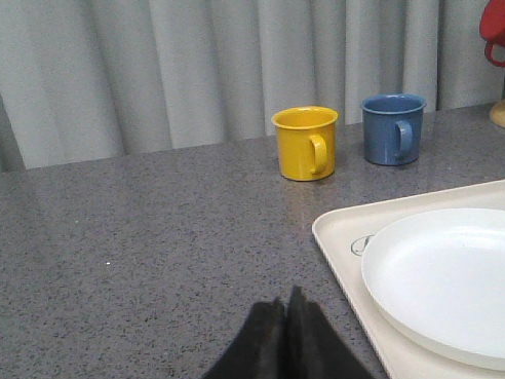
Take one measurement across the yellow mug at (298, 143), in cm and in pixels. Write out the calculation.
Physical size ≈ 6.7 cm
Opposite edges: (277, 143), (334, 143)
Size in the image = 334 - 277 = 57 px
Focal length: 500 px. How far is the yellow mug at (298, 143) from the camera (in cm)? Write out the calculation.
Depth = focal length * physical size / size in the image = 500 * 6.7 / 57 = 58.8 cm
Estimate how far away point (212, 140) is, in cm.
73.2
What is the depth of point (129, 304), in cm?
40.9
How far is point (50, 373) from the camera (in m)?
0.347
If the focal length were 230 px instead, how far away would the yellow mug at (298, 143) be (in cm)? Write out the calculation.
Depth = focal length * physical size / size in the image = 230 * 6.7 / 57 = 27.0 cm
